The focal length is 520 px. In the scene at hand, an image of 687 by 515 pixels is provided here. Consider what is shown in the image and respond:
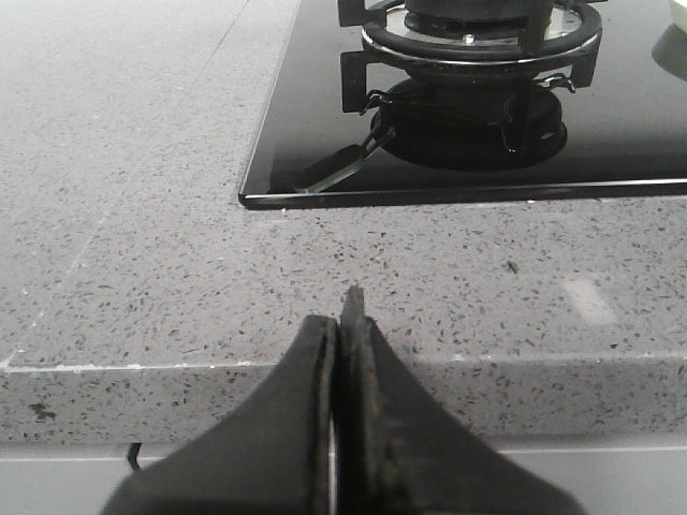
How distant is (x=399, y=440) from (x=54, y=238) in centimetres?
20.4

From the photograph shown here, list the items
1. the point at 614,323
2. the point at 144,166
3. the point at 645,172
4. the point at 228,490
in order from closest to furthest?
the point at 228,490
the point at 614,323
the point at 645,172
the point at 144,166

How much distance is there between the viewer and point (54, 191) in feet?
0.844

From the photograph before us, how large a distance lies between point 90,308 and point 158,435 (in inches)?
1.99

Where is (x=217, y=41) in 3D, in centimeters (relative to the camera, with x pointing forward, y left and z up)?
(45.3, 10.9, 16.5)

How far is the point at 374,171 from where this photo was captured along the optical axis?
0.250 m

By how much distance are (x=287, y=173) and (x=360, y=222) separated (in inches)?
2.04

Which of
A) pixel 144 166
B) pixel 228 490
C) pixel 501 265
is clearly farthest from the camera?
pixel 144 166

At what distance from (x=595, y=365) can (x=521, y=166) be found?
4.34 inches

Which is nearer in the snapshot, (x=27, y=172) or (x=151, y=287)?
(x=151, y=287)

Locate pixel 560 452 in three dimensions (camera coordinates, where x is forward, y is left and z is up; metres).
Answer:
(0.172, -0.070, -0.071)

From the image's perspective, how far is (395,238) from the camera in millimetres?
211

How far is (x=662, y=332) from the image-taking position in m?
0.165

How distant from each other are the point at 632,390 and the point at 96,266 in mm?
194

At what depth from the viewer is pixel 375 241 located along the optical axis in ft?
0.691

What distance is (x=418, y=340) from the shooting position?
0.550ft

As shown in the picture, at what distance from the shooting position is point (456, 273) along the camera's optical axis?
0.193 metres

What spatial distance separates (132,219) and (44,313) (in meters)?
0.059

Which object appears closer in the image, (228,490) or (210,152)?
(228,490)

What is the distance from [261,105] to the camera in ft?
1.086

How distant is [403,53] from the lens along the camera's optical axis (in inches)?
14.61

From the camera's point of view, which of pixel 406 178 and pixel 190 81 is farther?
pixel 190 81

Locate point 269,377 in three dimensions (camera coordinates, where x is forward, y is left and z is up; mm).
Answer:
(93, 13, -25)
